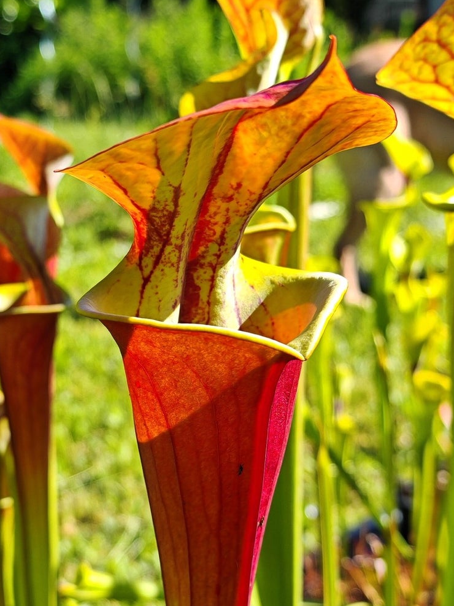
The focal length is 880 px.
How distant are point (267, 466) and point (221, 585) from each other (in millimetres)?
59

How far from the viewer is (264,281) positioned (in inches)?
15.7

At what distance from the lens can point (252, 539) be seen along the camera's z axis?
1.26 ft

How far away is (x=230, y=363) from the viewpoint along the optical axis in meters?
0.35

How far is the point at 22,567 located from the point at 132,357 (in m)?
0.38

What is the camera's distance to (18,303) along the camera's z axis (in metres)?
0.62

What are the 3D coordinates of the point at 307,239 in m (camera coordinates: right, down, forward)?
(0.06, -0.04, 0.62)

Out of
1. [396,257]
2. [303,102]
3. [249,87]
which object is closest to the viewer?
[303,102]

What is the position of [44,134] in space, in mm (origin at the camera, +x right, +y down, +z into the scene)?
(-128, -118, 608)

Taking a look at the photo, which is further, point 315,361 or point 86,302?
point 315,361

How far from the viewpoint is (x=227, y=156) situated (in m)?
0.34

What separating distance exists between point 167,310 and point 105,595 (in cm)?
46

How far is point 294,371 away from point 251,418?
26 mm

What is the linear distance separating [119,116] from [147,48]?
2.04ft

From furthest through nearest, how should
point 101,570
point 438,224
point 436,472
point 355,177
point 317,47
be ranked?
point 438,224
point 355,177
point 101,570
point 436,472
point 317,47

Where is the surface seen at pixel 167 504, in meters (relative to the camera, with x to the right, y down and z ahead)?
(-0.03, 0.09, 0.38)

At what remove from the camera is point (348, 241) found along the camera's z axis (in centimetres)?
276

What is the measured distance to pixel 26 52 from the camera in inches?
374

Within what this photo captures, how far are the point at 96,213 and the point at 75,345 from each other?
4.42 feet

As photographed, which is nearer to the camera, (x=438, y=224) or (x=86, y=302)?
(x=86, y=302)

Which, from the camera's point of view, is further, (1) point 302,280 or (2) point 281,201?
(2) point 281,201

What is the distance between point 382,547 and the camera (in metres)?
1.19

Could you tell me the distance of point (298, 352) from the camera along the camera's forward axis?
1.14 ft
